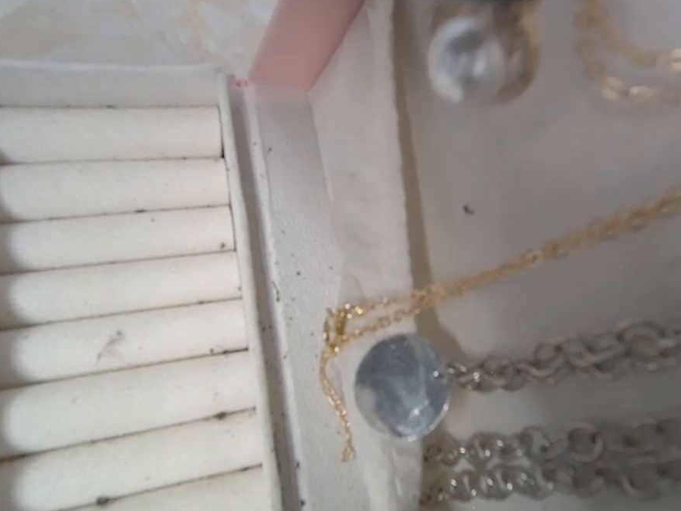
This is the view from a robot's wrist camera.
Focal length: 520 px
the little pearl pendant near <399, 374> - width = 1.7 centimetres
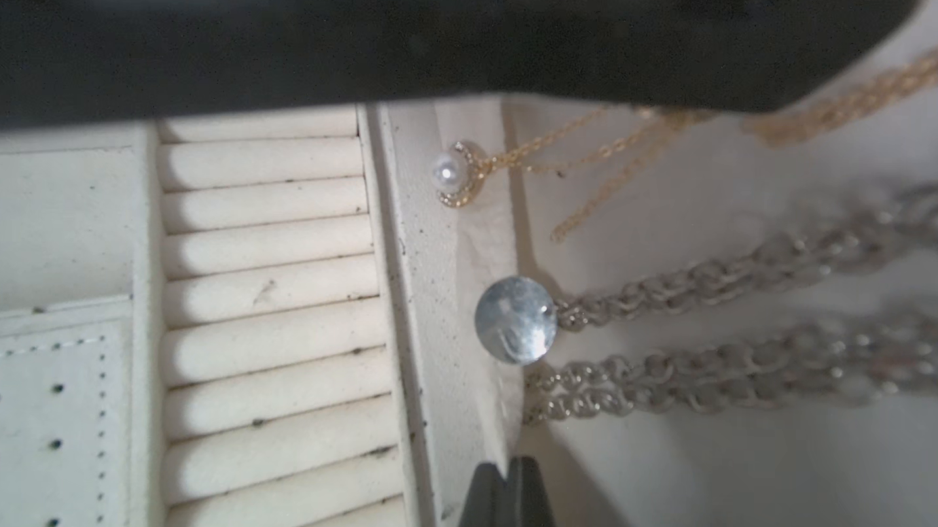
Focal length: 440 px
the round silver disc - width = 1.7 centimetres
